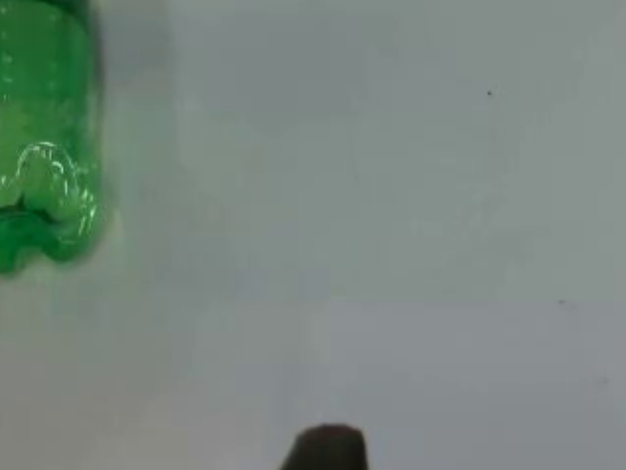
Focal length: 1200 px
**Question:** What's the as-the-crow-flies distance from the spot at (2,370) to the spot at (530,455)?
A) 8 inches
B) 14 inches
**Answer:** A

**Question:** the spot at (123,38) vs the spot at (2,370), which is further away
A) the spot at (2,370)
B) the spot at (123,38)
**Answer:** B

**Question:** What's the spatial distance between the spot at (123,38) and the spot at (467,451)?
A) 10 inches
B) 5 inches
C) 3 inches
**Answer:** A

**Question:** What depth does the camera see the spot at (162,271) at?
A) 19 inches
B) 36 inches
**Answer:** A

